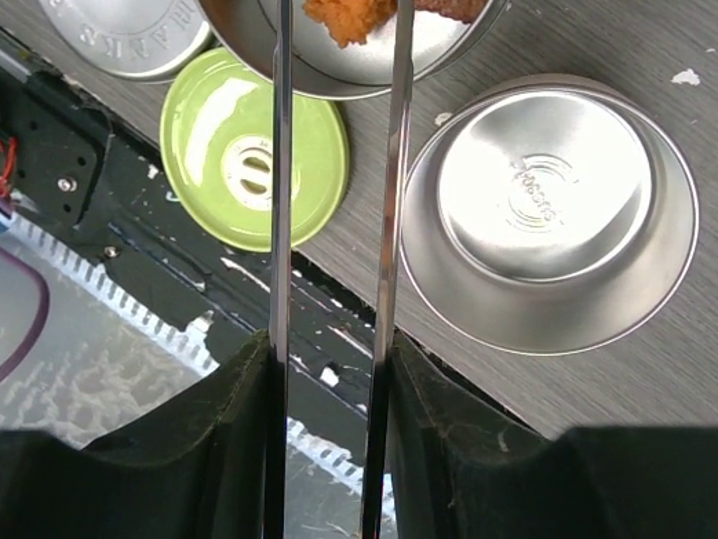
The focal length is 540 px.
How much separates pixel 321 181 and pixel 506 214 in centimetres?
9.9

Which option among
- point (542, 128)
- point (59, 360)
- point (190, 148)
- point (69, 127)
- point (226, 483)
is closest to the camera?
point (226, 483)

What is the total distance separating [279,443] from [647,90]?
0.23 metres

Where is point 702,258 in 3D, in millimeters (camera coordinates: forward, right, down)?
(267, 166, -5)

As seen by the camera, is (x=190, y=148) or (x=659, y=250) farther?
(x=190, y=148)

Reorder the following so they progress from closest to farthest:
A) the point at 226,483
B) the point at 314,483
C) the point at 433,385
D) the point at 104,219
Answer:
the point at 226,483, the point at 433,385, the point at 104,219, the point at 314,483

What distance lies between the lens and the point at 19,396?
481 millimetres

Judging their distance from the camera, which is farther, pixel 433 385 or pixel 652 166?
pixel 652 166

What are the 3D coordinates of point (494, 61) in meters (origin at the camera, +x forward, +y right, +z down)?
(0.259, 0.064, -0.098)

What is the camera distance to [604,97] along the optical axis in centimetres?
19.6

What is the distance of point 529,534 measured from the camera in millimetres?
48

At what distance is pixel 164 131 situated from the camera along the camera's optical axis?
1.008 ft

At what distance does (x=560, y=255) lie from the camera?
279mm

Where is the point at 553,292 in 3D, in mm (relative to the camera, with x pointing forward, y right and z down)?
(280, 99, 12)

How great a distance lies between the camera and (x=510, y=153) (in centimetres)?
26.7

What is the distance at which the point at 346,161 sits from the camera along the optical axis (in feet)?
0.95

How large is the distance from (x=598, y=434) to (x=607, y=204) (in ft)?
0.83

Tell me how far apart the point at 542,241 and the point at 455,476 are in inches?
9.28

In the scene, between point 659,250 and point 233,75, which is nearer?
point 659,250

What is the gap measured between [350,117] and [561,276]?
0.14 meters

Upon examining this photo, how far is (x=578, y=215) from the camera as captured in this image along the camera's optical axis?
26.9 centimetres

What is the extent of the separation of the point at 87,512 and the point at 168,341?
1.218 ft

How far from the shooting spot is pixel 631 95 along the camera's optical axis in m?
0.25
